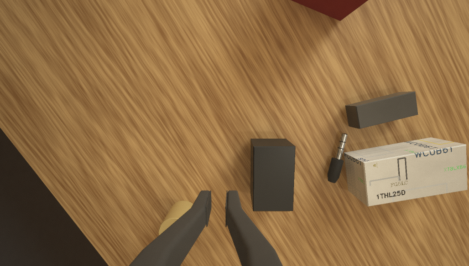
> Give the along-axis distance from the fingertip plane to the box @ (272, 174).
6.6 centimeters
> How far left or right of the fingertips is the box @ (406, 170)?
17.8 centimeters right
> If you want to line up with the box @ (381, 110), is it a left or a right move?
right
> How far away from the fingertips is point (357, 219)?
20.6 centimeters
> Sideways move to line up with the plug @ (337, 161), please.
12.3 centimeters right
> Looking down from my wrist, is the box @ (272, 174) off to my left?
nope
